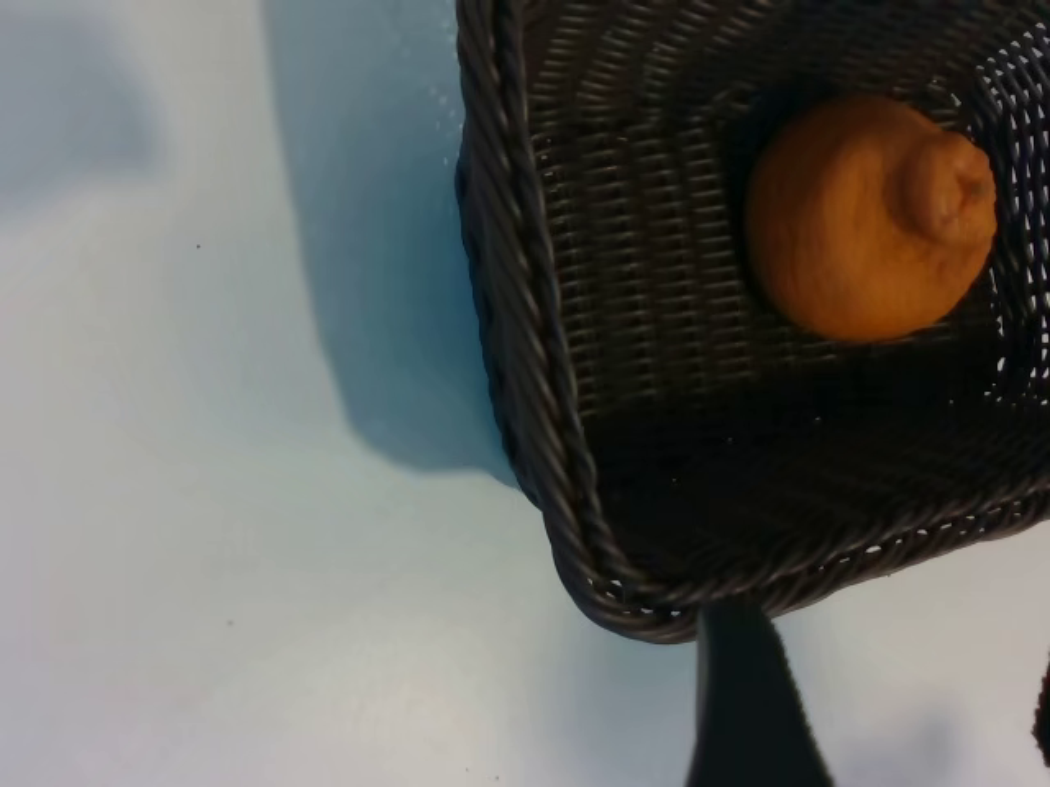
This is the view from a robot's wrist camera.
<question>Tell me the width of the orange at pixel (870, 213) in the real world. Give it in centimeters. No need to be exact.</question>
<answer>~6 cm</answer>
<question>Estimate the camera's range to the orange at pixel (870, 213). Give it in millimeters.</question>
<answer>~188 mm</answer>
